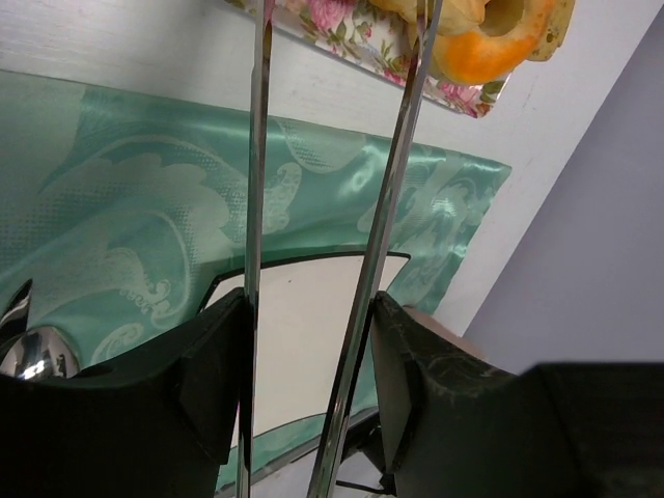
How much do the fingers need to go left or right to get in line with the white square plate near (301, 332)?
-> Left: 1.5 cm.
